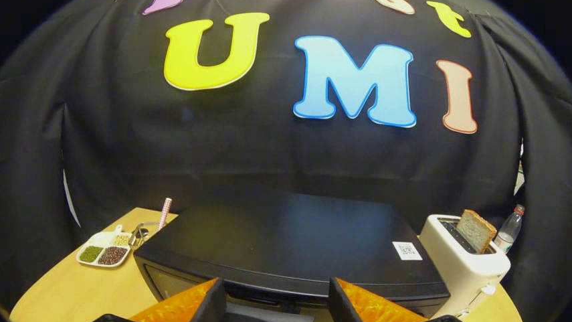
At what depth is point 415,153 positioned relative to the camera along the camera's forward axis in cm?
59.4

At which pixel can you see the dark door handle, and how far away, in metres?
(259,321), 0.117 metres

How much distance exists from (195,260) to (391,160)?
594mm

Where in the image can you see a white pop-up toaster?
(468, 264)

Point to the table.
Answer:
(70, 297)

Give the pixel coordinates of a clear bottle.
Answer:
(508, 228)

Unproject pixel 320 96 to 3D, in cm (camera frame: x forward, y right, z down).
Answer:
(57.6, 9.4, -20.5)

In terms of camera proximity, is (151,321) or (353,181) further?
(353,181)

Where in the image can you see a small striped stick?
[164,212]

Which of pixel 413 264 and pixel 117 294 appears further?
pixel 117 294

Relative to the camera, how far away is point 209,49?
0.536m

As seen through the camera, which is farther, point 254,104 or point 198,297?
point 254,104

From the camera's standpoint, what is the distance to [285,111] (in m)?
0.584

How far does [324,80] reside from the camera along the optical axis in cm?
56.6

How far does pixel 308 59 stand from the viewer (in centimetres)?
55.5

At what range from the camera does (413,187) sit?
2.015 ft

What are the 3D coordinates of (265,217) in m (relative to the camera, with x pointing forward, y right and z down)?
(0.284, -0.028, 0.087)

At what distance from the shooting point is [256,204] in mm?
331

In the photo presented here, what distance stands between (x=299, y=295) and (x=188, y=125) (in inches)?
22.94

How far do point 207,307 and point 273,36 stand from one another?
686 mm

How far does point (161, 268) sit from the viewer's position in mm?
171

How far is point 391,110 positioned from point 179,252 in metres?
0.632

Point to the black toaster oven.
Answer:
(291, 244)
